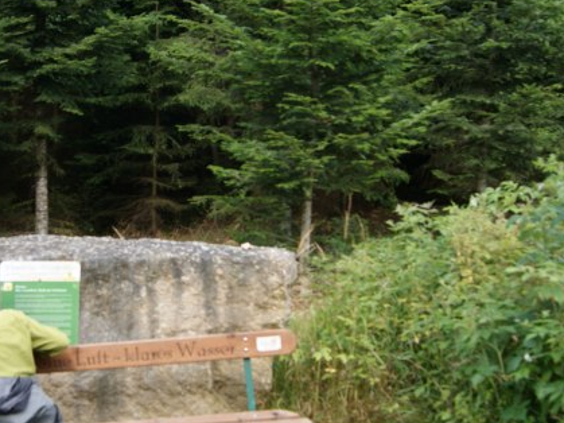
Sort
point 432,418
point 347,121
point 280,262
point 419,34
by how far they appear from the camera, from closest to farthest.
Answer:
point 432,418 → point 280,262 → point 347,121 → point 419,34

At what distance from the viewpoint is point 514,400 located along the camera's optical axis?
3786mm

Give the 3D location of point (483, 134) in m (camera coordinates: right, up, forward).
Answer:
(2.60, 1.01, 10.16)

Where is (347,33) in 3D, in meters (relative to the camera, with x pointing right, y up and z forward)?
(0.72, 1.99, 8.51)

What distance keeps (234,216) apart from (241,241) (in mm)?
3539

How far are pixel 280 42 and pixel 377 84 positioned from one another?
1277 mm

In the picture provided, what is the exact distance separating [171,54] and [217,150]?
2.91 metres

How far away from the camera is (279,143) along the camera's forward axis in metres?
8.41

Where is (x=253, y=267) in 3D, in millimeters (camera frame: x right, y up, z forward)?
(-198, -386, 5186)

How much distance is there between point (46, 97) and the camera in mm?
11004

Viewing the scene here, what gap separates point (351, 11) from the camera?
8.23 metres

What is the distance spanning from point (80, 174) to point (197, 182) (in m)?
2.36

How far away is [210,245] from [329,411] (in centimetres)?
144

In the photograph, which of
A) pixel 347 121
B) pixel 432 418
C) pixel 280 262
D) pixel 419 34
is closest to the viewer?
pixel 432 418

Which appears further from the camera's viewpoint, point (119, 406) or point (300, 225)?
point (300, 225)

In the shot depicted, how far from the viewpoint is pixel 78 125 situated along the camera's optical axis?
1431 centimetres

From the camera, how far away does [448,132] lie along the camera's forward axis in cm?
1066

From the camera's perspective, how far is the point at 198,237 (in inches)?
501

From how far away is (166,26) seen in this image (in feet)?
42.2

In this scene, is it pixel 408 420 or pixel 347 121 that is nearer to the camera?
pixel 408 420

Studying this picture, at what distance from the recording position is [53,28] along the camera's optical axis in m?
11.2

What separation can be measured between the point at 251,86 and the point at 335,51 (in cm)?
122
